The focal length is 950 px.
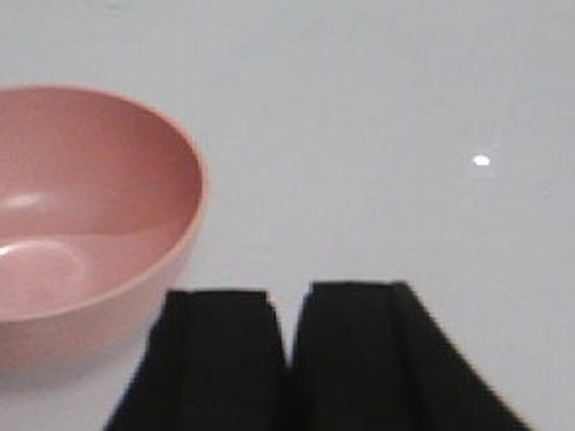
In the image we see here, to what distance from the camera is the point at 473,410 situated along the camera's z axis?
0.092m

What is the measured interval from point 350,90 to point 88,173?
0.175m

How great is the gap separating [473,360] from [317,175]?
0.123 m

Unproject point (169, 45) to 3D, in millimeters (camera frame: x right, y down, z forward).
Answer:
(-68, -98, 546)

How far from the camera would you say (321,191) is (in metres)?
0.456

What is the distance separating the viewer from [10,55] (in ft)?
1.723

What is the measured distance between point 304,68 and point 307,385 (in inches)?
17.60

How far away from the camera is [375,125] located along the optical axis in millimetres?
501

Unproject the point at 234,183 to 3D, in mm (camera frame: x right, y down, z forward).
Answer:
(-25, -15, 455)

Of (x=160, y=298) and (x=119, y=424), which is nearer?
(x=119, y=424)

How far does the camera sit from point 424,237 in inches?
17.20

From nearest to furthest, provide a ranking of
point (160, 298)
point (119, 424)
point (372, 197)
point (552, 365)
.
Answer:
point (119, 424)
point (160, 298)
point (552, 365)
point (372, 197)

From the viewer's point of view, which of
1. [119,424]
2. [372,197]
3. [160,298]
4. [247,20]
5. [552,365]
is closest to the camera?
[119,424]

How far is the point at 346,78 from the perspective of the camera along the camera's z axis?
0.533 metres

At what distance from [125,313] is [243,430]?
23.9 cm

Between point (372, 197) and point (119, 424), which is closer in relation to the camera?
point (119, 424)

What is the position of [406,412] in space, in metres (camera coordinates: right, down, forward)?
(0.012, 0.019, 0.098)

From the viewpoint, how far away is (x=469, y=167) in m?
0.480

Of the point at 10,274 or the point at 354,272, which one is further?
the point at 354,272

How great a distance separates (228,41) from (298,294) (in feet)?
0.675

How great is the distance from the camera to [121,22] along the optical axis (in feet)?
1.847

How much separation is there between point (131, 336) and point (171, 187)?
0.062 metres

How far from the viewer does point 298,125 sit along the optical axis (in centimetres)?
49.5
